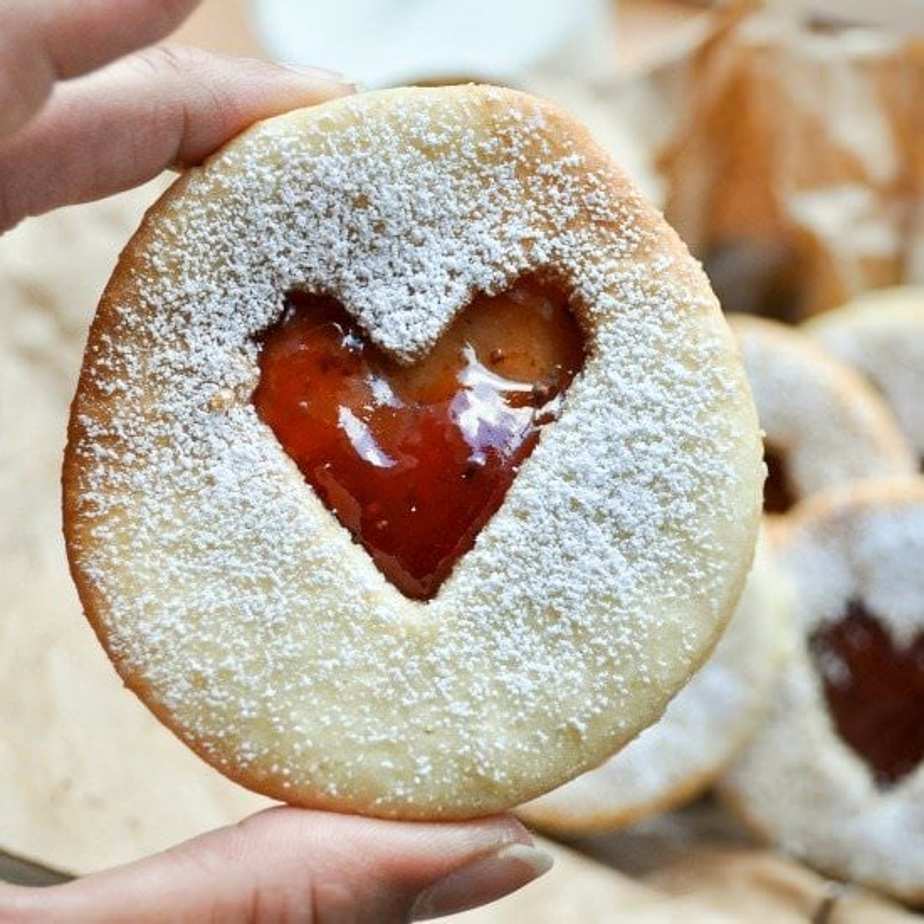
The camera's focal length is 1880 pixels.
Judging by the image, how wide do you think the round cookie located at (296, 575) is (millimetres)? 65 mm
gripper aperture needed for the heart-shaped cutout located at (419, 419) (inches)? 1.1 in
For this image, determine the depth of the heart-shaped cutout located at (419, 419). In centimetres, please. 17.9 cm
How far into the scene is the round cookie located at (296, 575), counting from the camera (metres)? 0.178 m
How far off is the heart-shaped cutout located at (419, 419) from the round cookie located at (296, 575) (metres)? 0.019 m
